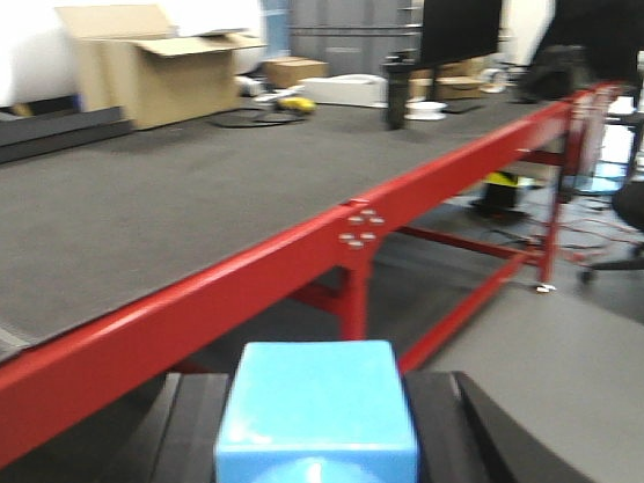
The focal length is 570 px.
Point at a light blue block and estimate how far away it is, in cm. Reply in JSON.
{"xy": [316, 429], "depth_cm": 9.2}
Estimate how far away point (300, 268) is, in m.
0.883
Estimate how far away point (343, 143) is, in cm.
144.1
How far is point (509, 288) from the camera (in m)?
2.903
